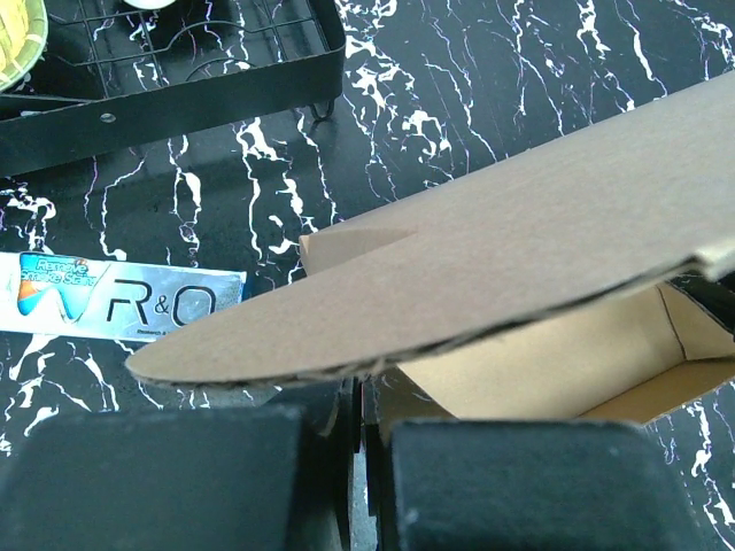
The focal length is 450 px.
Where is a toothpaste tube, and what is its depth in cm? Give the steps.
Pixel: (52, 295)
Endpoints: (117, 339), (124, 262)
Apparent size = √((124 − 117)² + (339 − 262)²) = 77 px
True size ≈ 4.6 cm
Distance = focal length × true size / apparent size = 450 × 4.6 / 77 = 26.9 cm
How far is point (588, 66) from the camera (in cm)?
39.3
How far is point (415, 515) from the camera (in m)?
0.032
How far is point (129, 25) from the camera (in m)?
0.343
